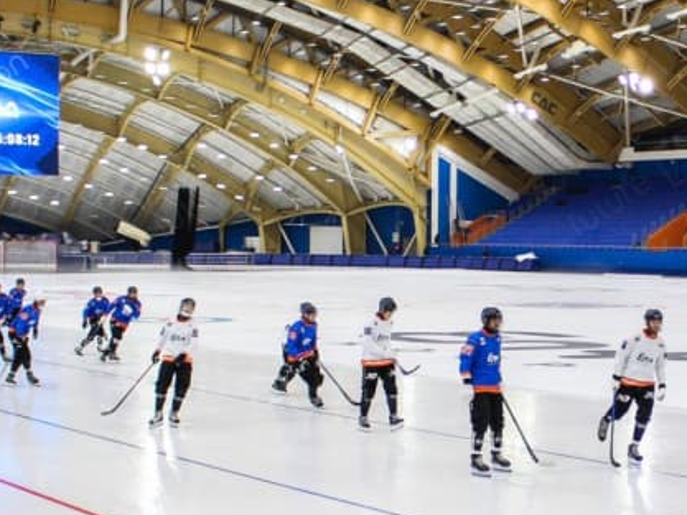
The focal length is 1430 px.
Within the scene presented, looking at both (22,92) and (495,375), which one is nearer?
(495,375)

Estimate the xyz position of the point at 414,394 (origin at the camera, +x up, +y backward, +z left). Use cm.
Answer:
(-187, -1948, -97)

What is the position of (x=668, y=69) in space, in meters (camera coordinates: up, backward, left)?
(9.18, -68.68, -15.82)

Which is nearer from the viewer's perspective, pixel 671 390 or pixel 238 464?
pixel 238 464

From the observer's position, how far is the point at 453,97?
7770cm

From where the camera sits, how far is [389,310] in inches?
614

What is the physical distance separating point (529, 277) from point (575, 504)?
55.6 metres

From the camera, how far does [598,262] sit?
2901 inches

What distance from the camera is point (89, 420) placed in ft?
56.1

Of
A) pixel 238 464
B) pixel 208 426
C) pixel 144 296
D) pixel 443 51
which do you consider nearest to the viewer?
pixel 238 464

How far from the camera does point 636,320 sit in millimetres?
34146

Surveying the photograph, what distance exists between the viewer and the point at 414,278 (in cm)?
6527

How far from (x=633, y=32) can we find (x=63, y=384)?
4444 centimetres

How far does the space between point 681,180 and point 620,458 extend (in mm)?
66192

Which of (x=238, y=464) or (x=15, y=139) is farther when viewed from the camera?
(x=15, y=139)

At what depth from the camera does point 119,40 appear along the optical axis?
224 feet

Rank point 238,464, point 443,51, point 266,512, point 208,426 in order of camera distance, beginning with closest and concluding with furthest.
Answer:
point 266,512 → point 238,464 → point 208,426 → point 443,51

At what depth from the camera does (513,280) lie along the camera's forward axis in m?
62.6

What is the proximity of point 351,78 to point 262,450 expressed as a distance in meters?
65.4

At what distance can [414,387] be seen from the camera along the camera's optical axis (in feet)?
66.4

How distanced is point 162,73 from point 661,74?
23.7 meters

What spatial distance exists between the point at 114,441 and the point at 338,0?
49.0 m

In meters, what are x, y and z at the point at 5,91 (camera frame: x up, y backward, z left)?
(6.21, -54.75, 12.56)
